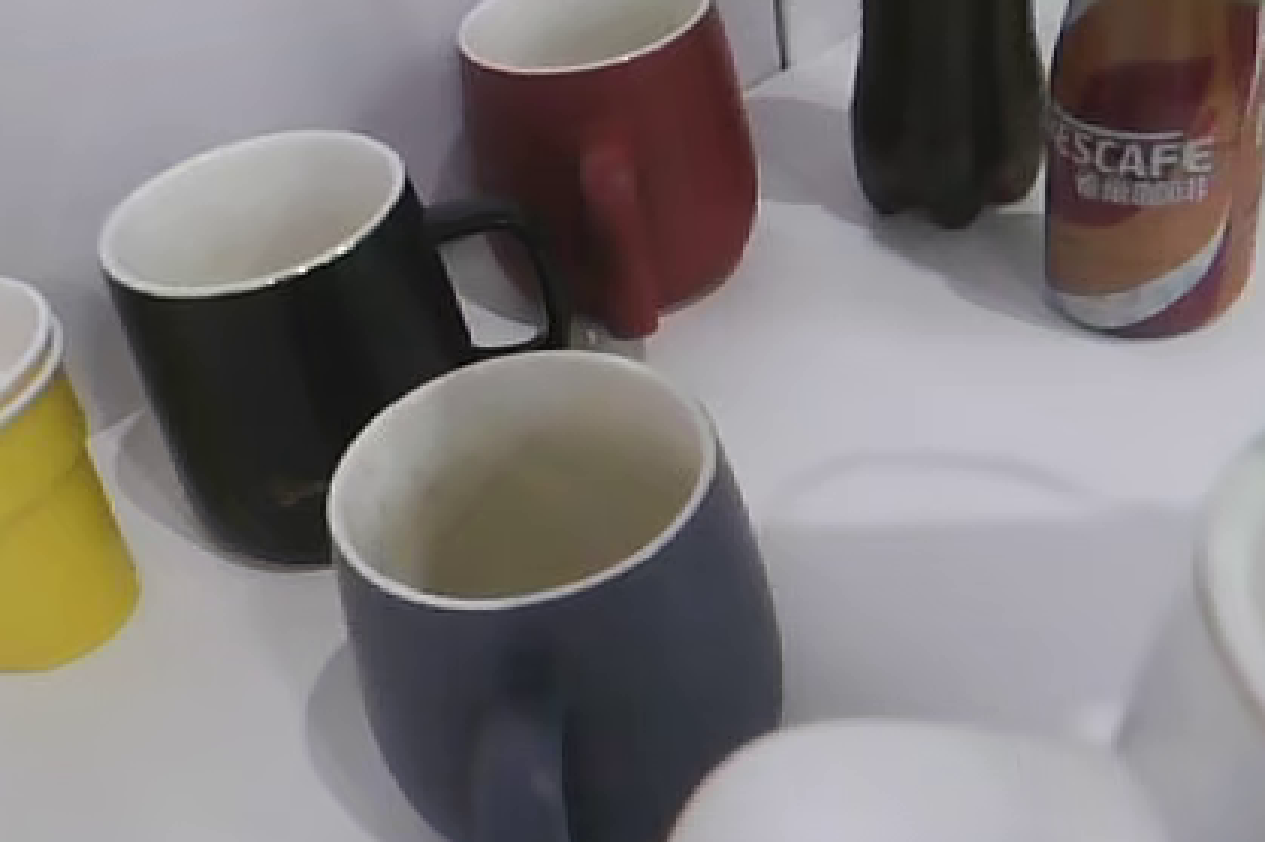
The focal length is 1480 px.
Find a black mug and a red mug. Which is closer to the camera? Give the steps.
Black mug: at (270, 324), depth: about 36.3 cm
Red mug: at (614, 128), depth: about 42.9 cm
Comparison: 36.3 < 42.9
Closer: black mug
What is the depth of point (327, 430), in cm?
38.2
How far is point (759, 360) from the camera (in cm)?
44.6
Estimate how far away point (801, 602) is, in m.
0.369
